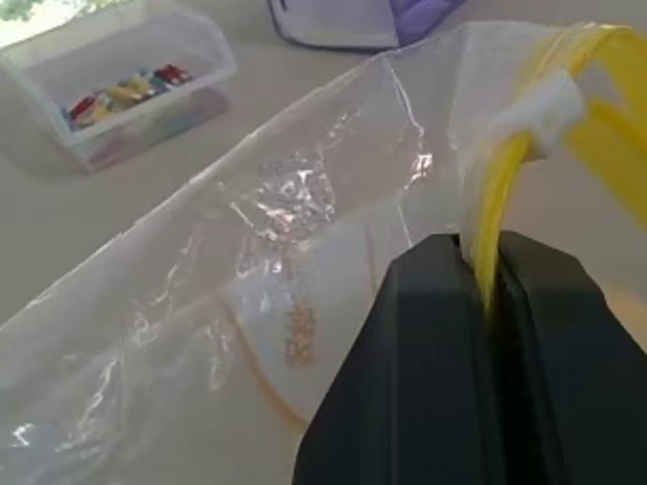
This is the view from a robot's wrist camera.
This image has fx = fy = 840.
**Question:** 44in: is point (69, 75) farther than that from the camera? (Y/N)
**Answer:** N

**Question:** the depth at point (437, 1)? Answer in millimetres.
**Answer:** around 473mm

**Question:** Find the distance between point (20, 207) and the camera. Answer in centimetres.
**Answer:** around 42.0cm

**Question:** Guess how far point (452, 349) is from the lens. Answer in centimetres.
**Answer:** around 7.1cm

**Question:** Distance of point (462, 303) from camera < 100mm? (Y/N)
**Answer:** Y

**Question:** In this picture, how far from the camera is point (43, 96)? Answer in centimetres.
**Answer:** around 45.0cm

